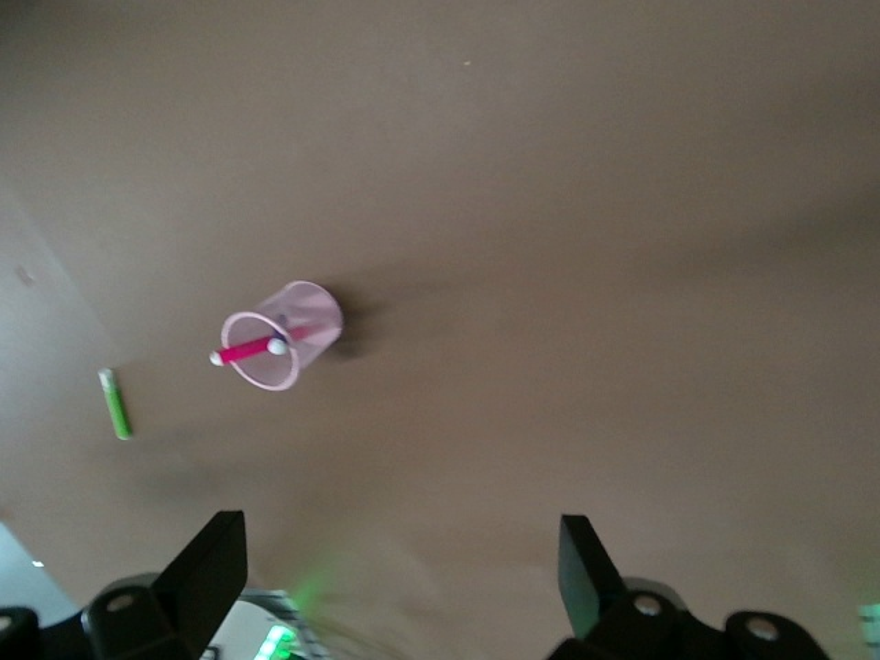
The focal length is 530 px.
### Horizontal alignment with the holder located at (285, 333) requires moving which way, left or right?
left

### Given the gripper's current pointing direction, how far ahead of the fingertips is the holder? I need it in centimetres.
36.7

